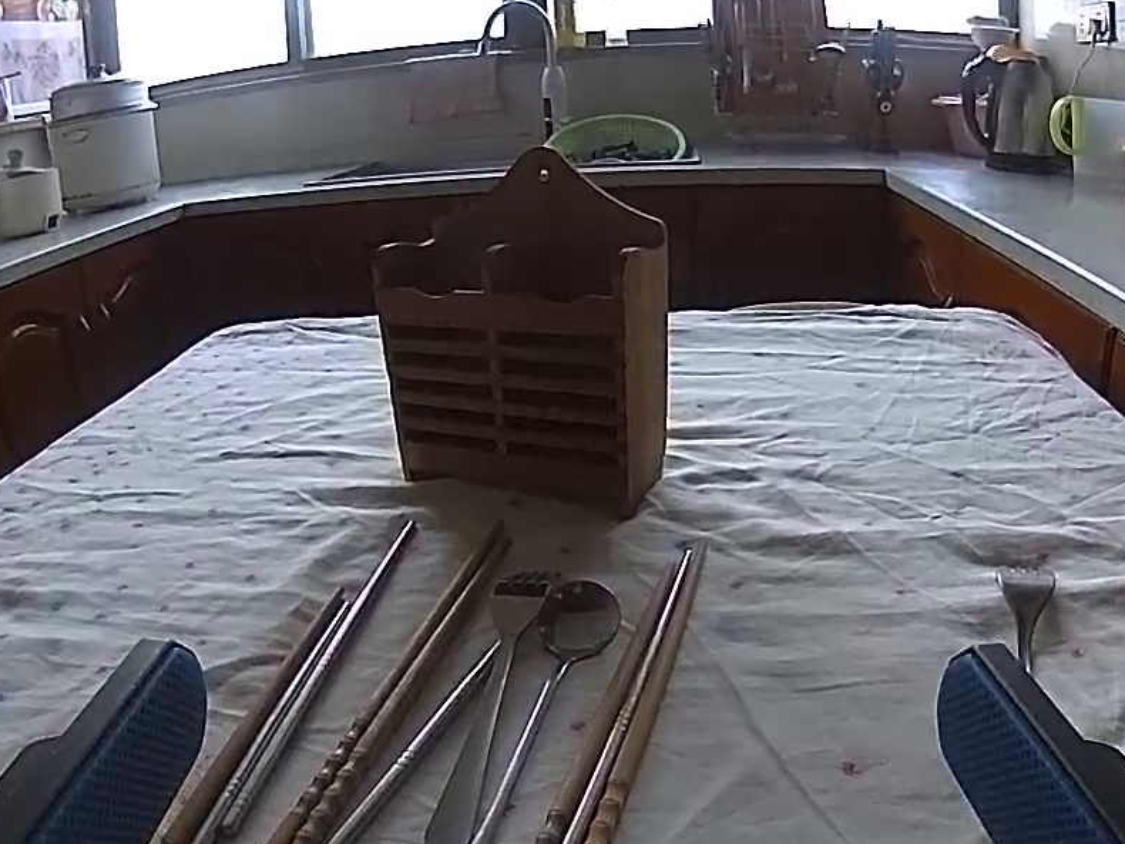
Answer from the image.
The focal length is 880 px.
Hauling the spoon at (577,625) over to the kettle at (1004,86), which side of the spoon at (577,625) is the trailing side, left or right?

Left

In a mirrored copy of the camera image, which side of the spoon at (577,625) would the kettle at (1004,86) appear on: left or right?

Left

Reading the image from its top edge downward, does the spoon at (577,625) come before the kettle at (1004,86)?

No

Suppose a haze effect is added that grows stronger toward the top of the picture; which of the kettle at (1004,86) or the spoon at (577,625) looks hazier?

The kettle

